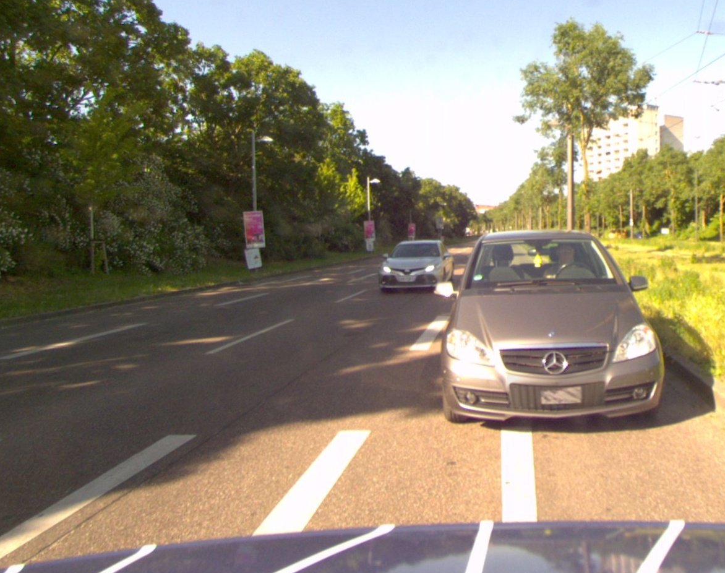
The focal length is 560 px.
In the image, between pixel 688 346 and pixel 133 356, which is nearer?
pixel 688 346

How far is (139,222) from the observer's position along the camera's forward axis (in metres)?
25.5

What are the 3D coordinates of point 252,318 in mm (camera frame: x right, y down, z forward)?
(-2150, 652, 13077)

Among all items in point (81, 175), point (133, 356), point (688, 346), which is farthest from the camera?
point (81, 175)

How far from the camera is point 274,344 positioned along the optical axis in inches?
386

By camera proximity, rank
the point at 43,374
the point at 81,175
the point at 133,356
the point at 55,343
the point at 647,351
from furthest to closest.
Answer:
the point at 81,175 > the point at 55,343 > the point at 133,356 > the point at 43,374 > the point at 647,351

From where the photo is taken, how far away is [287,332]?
10903mm

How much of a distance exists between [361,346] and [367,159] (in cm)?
5073

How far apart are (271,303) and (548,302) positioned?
39.6 feet

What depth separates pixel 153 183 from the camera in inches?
1037

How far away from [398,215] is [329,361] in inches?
2344

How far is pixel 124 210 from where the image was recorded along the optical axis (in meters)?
24.8

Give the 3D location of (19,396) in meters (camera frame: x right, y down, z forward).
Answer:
(-3.73, 1.20, 7.61)

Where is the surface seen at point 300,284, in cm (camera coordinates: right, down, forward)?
(-196, -10, 2180)

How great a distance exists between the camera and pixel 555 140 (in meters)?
28.6

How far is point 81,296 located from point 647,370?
56.4ft

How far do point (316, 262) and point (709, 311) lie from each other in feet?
92.3

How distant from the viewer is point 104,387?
25.6ft

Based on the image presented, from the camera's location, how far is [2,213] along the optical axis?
19.5m

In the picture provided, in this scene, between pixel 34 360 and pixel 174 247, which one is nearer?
pixel 34 360

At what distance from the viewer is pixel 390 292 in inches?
652

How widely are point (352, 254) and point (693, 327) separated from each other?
124ft

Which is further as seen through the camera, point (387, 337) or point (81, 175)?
point (81, 175)
